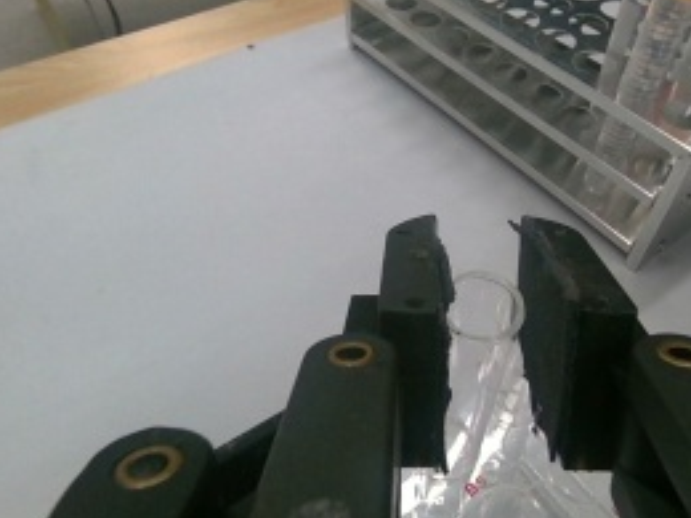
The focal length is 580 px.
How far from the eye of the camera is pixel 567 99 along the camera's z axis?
0.263 metres

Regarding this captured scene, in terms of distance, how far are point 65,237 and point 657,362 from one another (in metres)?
0.290

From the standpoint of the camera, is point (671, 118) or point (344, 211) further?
point (344, 211)

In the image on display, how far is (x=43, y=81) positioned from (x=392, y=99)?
9.68 inches

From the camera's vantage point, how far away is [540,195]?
0.294 meters

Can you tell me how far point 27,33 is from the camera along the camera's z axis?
6.099 feet

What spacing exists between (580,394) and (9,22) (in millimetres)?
2235

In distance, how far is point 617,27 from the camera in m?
0.237

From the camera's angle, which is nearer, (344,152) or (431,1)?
(431,1)

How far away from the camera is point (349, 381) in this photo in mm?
68

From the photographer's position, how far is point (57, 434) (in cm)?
23.2

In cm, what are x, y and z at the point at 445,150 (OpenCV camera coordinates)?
(5.7, -6.2, 32.2)

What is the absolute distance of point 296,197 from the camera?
0.305m

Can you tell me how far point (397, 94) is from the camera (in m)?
0.358

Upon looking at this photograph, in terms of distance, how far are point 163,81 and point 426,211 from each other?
199 mm

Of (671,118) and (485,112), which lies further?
(485,112)

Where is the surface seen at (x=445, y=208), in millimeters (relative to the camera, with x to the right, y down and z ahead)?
(52, -26, 293)
